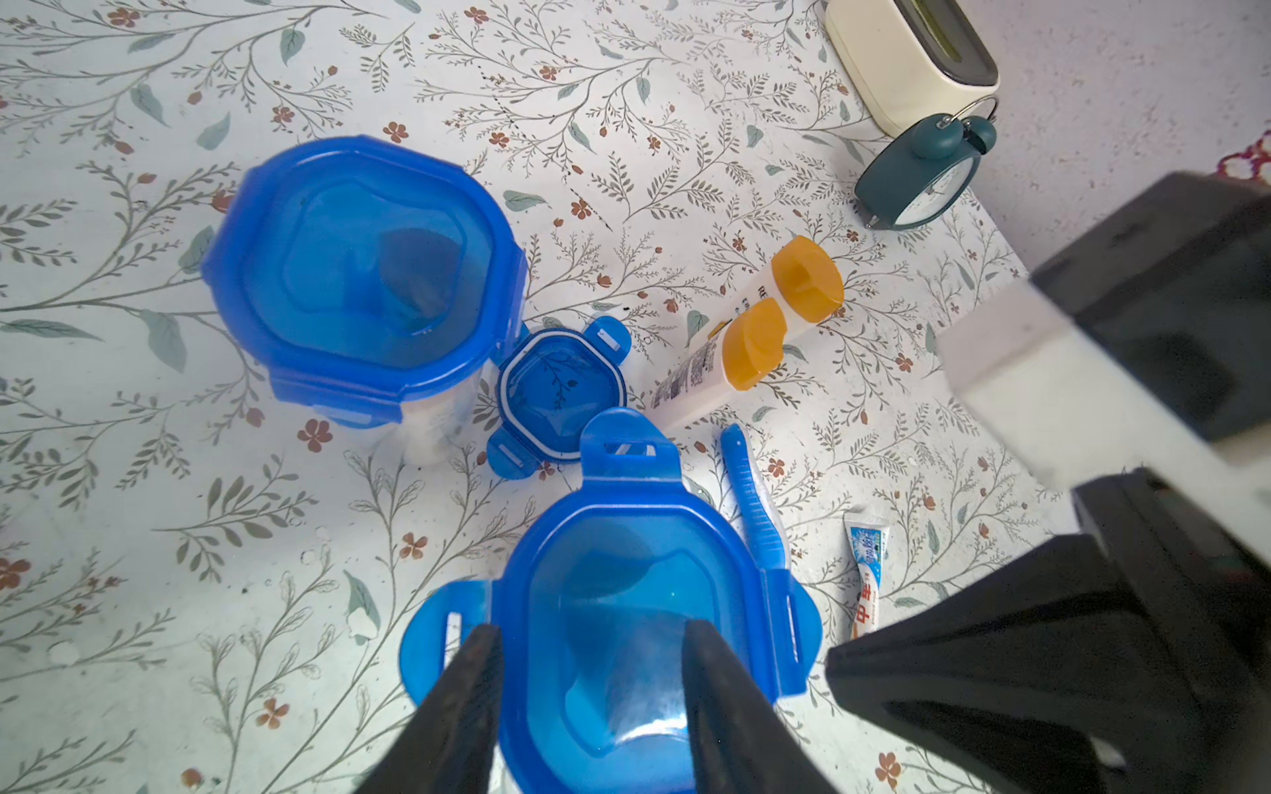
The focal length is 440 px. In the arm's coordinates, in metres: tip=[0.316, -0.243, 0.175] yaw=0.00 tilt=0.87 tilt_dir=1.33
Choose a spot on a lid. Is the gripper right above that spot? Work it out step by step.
Lid: pixel (364, 266)
Where the gripper would land: (581, 632)
Gap right in the picture ~ -0.070 m
Gap up in the picture ~ 0.099 m
Picture right, in the arm's axes = (cos(yaw), sin(yaw)) = (cos(0.00), sin(0.00)) = (1.000, 0.000)
Picture up, in the arm's axes = (-sin(yaw), cos(yaw)) = (0.000, 1.000)
Move = gap right * picture right + gap up * picture up = -0.070 * (1.000, 0.000) + 0.099 * (0.000, 1.000) = (-0.070, 0.099) m
Goal = tip + move = (0.316, -0.243) + (-0.070, 0.099) = (0.246, -0.144) m
Distance to move = sqrt((-0.070)**2 + 0.099**2) = 0.121 m
Lined up (within 0.02 m)? 0.121 >= 0.02, so no
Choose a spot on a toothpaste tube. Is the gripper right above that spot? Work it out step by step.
Toothpaste tube: pixel (867, 530)
Where the gripper would land: (581, 632)
Gap right in the picture ~ 0.241 m
Gap up in the picture ~ 0.040 m
Picture right, in the arm's axes = (cos(yaw), sin(yaw)) = (cos(0.00), sin(0.00)) = (1.000, 0.000)
Picture up, in the arm's axes = (-sin(yaw), cos(yaw)) = (0.000, 1.000)
Move = gap right * picture right + gap up * picture up = 0.241 * (1.000, 0.000) + 0.040 * (0.000, 1.000) = (0.241, 0.040) m
Goal = tip + move = (0.316, -0.243) + (0.241, 0.040) = (0.557, -0.203) m
Distance to move = sqrt(0.241**2 + 0.040**2) = 0.244 m
Lined up (within 0.02 m)? 0.244 >= 0.02, so no
